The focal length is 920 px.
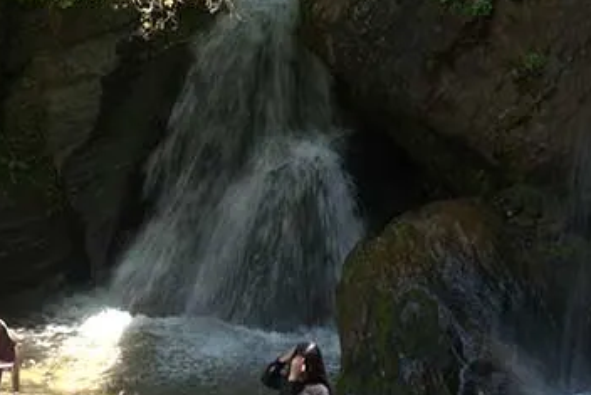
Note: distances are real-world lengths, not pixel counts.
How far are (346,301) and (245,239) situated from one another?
308cm

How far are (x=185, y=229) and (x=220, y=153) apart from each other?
43.4 inches

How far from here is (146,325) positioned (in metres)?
11.1

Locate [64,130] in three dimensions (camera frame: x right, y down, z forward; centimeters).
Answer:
(-293, -87, 1182)

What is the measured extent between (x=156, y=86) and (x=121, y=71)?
0.62m

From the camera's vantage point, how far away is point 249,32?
12413 mm

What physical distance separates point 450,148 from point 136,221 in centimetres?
464

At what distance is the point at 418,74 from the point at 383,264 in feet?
7.70

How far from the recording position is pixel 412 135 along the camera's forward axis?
10519mm

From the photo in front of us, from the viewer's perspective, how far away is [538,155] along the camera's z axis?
9183mm

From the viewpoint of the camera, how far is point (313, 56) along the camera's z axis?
12.4 m

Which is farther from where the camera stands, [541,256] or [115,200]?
[115,200]

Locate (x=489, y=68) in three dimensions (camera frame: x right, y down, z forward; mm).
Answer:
(2012, -1341, 9413)

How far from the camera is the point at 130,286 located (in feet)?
39.1

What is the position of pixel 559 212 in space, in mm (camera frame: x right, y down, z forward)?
(2652, 148, 9183)

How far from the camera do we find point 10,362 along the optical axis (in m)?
9.32

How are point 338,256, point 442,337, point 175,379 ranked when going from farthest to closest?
point 338,256
point 175,379
point 442,337

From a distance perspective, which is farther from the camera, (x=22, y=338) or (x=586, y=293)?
(x=22, y=338)

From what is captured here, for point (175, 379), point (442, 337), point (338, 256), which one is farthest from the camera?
point (338, 256)

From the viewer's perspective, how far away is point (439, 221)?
9.02 m

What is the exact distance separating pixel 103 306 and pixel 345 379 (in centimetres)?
457

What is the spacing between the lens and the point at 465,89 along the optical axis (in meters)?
9.59
